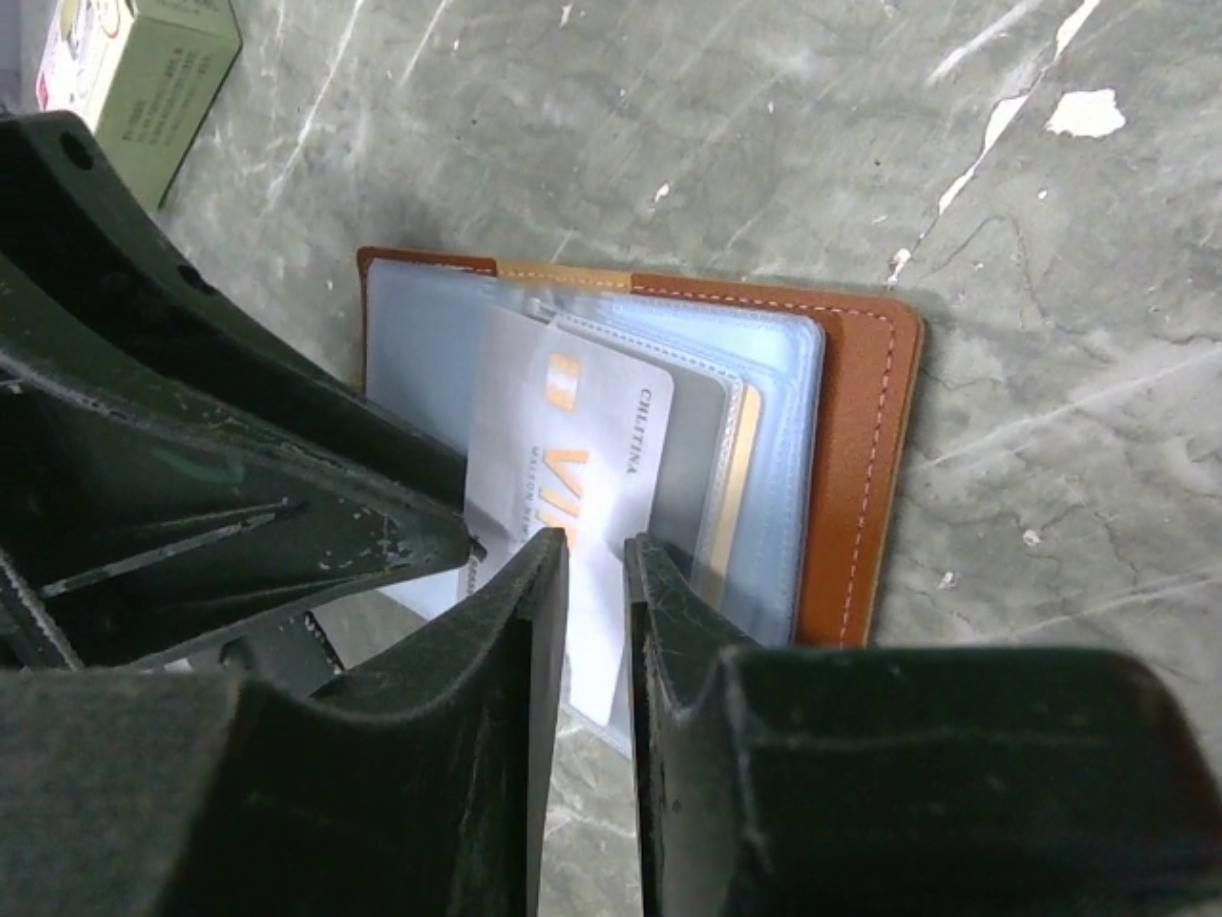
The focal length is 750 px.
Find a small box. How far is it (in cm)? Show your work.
Location: (138, 67)
Edges: (50, 33), (205, 113)
Span in pixels = √((205 − 50)² + (113 − 33)²) = 174 px
Real span ≈ 6.2 cm
Distance from the camera = focal length × real span ÷ span in pixels = 750 × 6.2 ÷ 174 = 26.7 cm
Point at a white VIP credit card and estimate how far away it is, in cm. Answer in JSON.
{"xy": [569, 419], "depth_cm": 16.1}
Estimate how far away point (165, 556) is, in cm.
15.5
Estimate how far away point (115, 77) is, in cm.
24.9
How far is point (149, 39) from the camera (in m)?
0.239
